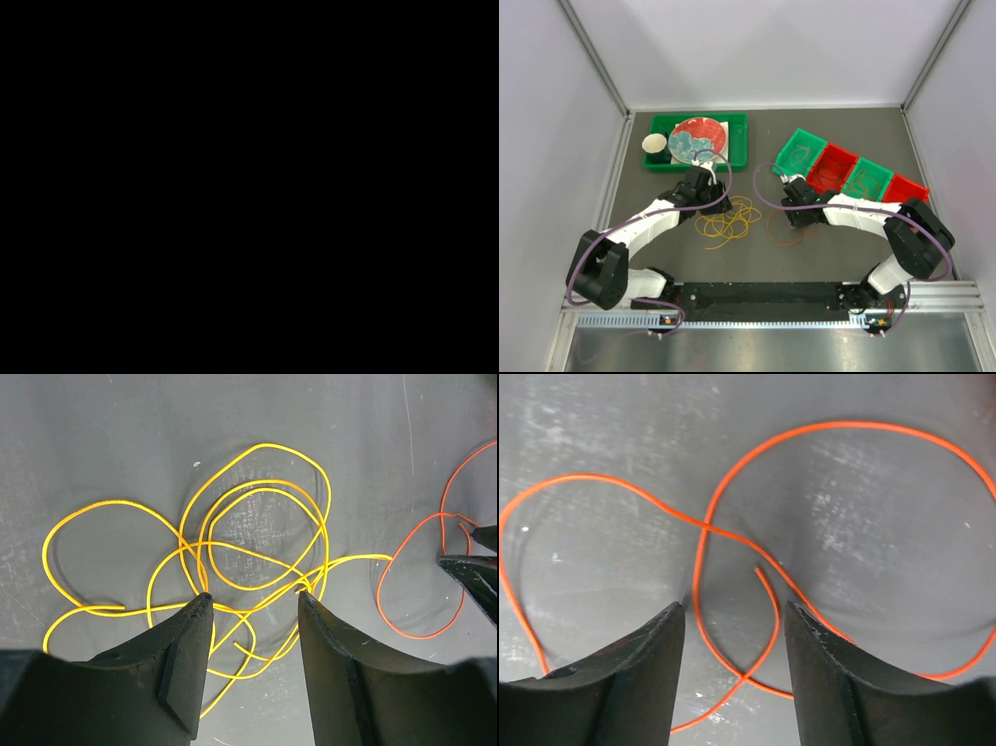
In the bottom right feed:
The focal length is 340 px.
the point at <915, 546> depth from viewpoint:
5.5 in
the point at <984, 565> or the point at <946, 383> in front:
the point at <946, 383>
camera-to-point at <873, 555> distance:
5.6 in
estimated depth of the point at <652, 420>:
4.9 in
